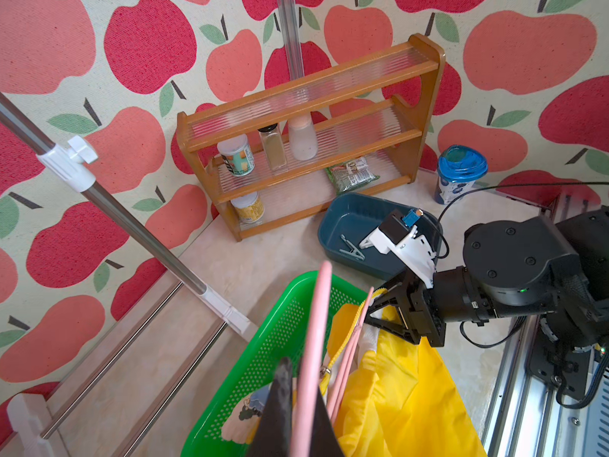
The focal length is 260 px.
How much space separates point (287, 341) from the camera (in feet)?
1.62

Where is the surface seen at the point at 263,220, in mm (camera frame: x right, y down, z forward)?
(-114, -21, 696)

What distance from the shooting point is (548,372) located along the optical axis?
434 mm

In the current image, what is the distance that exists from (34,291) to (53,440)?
0.861ft

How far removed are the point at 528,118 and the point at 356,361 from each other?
594mm

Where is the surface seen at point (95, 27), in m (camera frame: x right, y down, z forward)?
(-0.350, -0.315, 0.407)

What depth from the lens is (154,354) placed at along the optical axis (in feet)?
1.78

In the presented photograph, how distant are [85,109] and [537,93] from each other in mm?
848

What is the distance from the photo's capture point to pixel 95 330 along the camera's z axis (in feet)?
1.91

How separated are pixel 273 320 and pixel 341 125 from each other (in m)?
0.46

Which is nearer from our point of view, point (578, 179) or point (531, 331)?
point (531, 331)

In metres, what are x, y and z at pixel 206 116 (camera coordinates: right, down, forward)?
(-0.191, -0.203, 0.482)

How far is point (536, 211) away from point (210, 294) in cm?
75.5

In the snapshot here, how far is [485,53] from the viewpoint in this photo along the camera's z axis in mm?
515

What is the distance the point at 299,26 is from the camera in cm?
70.1

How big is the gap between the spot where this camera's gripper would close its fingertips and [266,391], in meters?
0.43

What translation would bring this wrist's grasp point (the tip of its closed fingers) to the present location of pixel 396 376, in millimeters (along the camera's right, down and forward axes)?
(105, 105, 194)

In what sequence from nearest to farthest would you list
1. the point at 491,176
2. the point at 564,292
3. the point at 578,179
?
the point at 564,292
the point at 578,179
the point at 491,176

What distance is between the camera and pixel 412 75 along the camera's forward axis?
18.17 inches

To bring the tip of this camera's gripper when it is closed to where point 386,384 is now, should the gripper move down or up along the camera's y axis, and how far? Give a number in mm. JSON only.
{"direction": "down", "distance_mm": 108}

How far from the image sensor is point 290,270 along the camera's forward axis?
0.61 meters

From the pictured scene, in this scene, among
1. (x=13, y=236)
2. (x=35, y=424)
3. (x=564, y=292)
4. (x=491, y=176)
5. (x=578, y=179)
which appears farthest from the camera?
(x=491, y=176)

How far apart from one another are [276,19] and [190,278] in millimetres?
665

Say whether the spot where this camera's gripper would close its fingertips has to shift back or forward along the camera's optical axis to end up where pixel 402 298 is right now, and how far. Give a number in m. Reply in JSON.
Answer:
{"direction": "forward", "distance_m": 0.209}

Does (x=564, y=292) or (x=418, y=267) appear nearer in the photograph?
(x=564, y=292)

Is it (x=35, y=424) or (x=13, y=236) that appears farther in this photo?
(x=35, y=424)

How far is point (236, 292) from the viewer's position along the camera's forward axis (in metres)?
0.59
